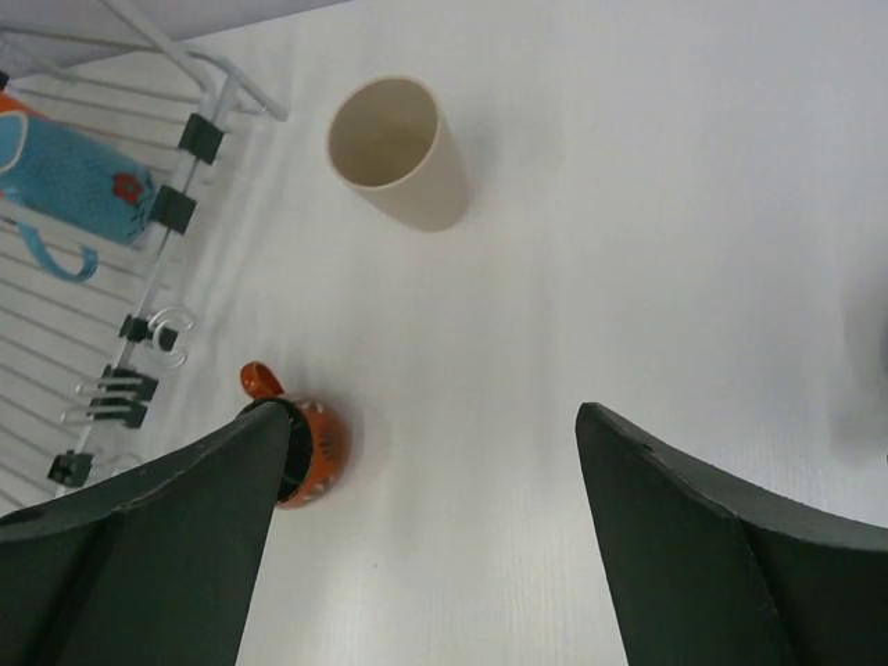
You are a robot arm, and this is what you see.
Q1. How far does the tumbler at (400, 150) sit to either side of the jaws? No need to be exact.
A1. Left 0.03 metres.

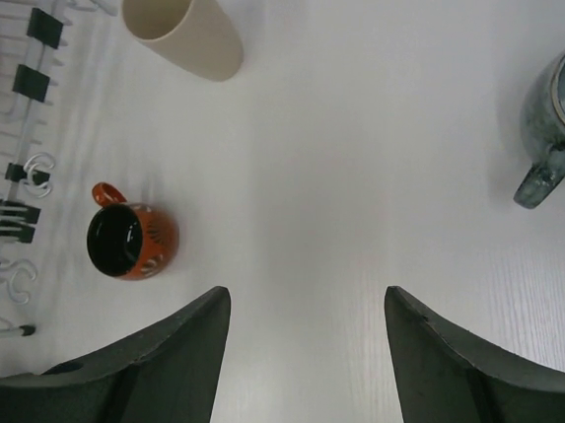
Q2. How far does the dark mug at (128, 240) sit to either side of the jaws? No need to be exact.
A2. Left 0.20 metres.

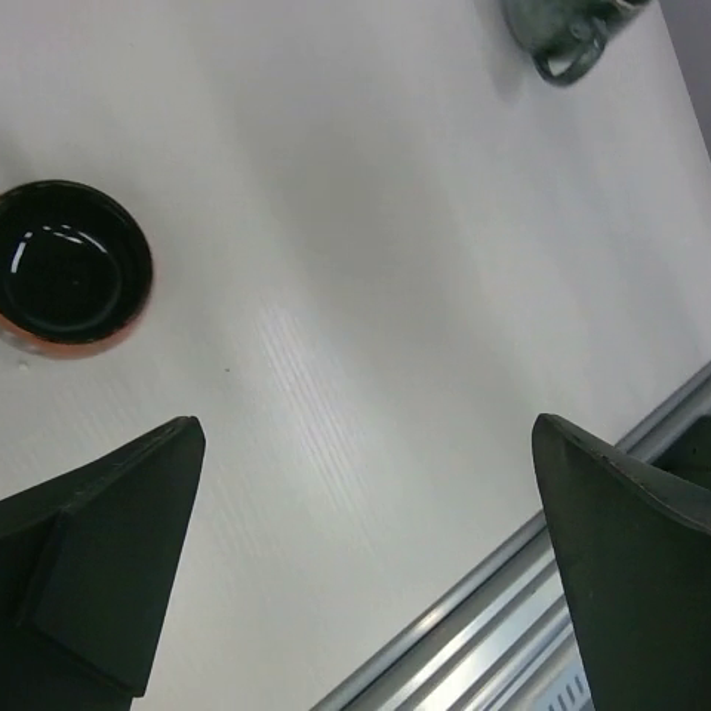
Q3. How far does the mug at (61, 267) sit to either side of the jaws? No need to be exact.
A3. Left 0.15 metres.

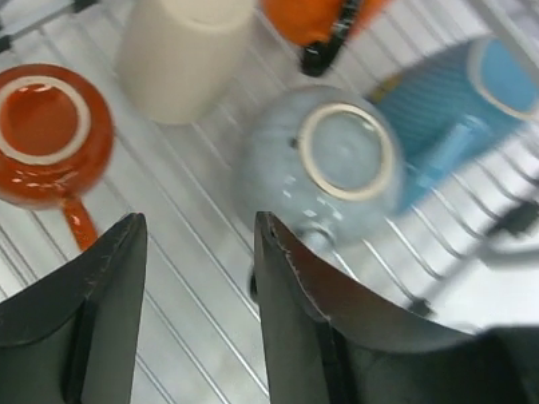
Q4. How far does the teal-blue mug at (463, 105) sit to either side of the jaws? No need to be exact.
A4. Right 0.15 metres.

